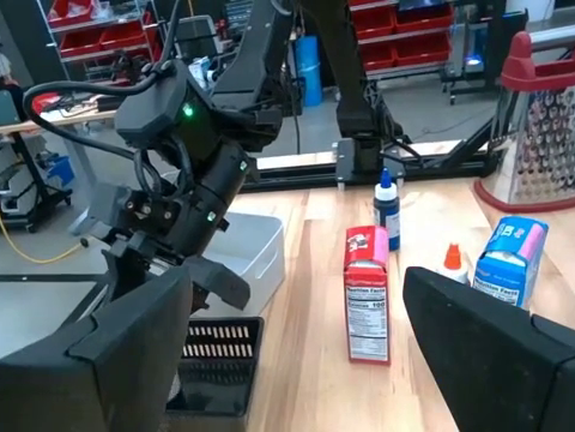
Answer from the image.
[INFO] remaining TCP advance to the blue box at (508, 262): 18.5 cm.
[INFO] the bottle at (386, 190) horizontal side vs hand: Right.
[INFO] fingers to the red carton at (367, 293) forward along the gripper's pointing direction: 20.6 cm.
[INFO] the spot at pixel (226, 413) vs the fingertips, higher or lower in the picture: Lower.
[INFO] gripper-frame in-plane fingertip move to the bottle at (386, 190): Right 14.8 cm / down 8.3 cm.
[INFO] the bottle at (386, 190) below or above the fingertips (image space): Above.
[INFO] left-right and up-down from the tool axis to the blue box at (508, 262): Right 18.6 cm / down 8.3 cm.
